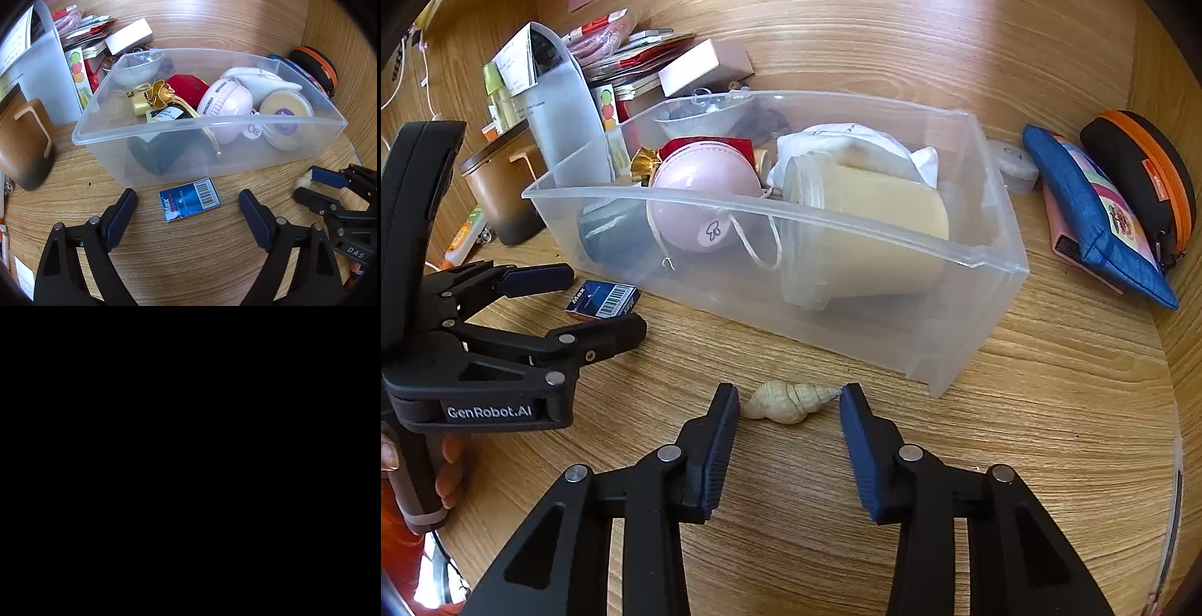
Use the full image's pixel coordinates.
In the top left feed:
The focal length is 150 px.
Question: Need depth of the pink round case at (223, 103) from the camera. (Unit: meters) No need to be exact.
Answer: That's 0.11 meters.

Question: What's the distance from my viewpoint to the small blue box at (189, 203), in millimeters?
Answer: Around 111 millimeters.

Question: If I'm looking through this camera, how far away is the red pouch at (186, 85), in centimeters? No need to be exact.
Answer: That's 14 centimeters.

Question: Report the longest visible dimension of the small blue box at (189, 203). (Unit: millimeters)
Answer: Maybe 47 millimeters.

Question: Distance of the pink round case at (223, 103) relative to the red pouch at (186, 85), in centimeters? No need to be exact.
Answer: Looks like 5 centimeters.

